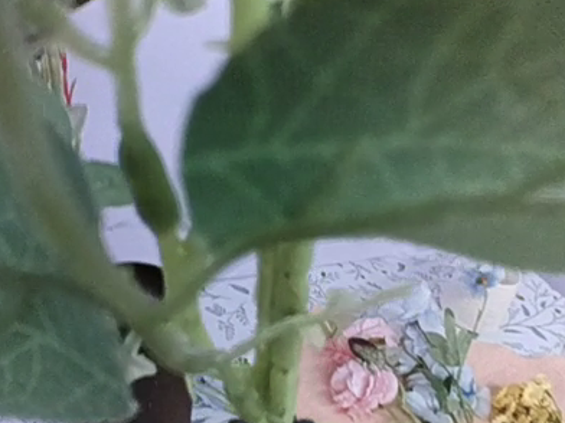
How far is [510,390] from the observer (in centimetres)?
50.1

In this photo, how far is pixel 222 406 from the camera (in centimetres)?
46.0

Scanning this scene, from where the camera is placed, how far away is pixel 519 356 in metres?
0.612

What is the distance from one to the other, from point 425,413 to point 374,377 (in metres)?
0.068

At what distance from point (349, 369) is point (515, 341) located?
0.306 meters

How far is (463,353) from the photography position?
0.498m

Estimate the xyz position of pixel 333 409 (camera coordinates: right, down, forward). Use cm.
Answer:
(5.4, 20.6, 48.3)

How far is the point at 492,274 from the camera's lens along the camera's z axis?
0.549m

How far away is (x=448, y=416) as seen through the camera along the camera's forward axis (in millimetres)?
457

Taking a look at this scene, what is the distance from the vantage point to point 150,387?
0.254 meters

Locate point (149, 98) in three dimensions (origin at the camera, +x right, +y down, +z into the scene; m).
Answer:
(-0.133, -0.112, 0.468)

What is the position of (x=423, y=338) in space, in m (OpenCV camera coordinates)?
(0.156, 0.142, 0.520)

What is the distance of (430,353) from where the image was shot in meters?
0.510

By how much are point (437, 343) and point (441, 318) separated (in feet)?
0.090

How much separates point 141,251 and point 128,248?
0.055 feet

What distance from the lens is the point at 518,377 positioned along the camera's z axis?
0.572m
